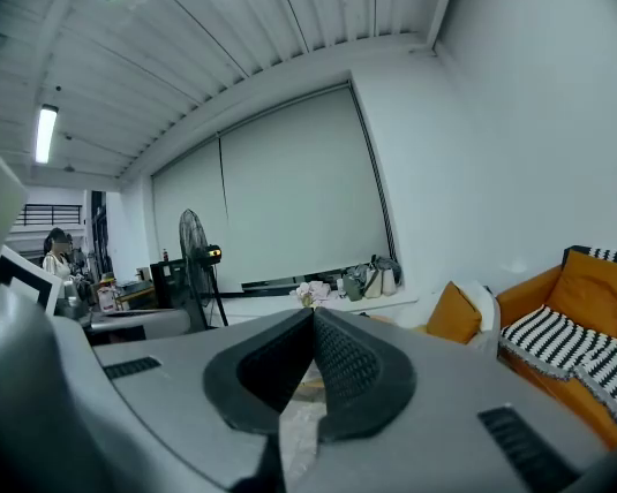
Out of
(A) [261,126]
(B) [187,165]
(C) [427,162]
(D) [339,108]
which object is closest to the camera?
(C) [427,162]

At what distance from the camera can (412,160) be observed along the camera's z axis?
1139mm

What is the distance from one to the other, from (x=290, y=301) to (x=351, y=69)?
237.9cm

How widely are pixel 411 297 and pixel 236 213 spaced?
1890mm

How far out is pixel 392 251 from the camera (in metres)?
1.52

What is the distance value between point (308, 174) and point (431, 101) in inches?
52.11

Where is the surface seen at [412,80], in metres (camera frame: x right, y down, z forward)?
(0.915, -1.467, 0.992)

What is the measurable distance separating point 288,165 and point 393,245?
1.28m

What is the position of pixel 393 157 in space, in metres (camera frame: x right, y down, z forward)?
(0.673, -0.700, 1.176)

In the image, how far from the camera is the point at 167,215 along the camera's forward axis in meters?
2.16

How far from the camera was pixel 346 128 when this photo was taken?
1.43 m

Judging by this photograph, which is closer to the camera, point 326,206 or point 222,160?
point 326,206

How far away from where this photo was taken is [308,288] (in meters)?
1.07

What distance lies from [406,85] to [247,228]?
2.10m

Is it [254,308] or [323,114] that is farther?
[254,308]

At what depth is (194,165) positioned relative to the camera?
1918 millimetres

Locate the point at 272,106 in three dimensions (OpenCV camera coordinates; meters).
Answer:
(-0.409, -1.503, 1.531)

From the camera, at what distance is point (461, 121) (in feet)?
3.09

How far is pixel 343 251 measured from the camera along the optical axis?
1.63m

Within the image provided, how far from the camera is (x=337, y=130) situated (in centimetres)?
145.6

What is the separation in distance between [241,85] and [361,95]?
4.228ft

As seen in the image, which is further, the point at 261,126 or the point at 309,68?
the point at 261,126

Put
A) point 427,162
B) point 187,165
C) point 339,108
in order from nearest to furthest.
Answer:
point 427,162 → point 339,108 → point 187,165
